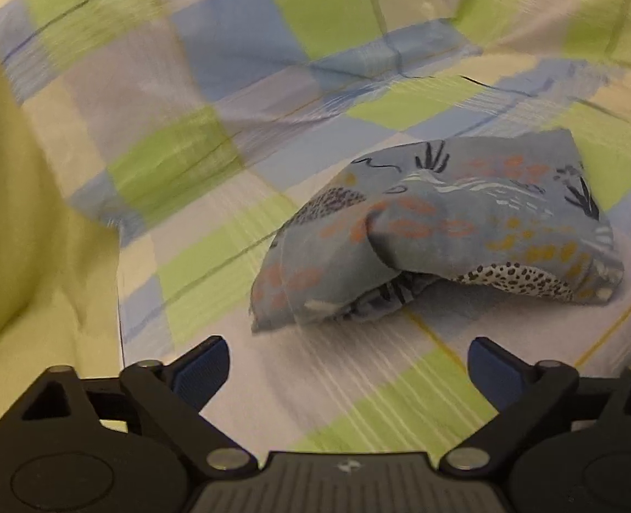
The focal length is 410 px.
Tell me by how much the checked duvet located at (225,28) is farther from the camera than the checked bedspread located at (368,396).
A. 9.3 cm
B. 5.3 cm
C. 16.3 cm
D. 28.7 cm
D
Tell me by how much the point at (311,327) is farther from the camera than the blue patterned garment located at (433,232).
A. 15.4 cm
B. 8.1 cm
C. 56.5 cm
D. 29.5 cm
B
Tell me by how much the point at (363,0) is farther from the camera than the point at (353,397).
A. 52.6 cm
B. 32.1 cm
B
Tell me by how much the point at (479,26) is farther from the camera than the point at (258,362).
A. 35.0 cm
B. 68.2 cm
C. 132.8 cm
A
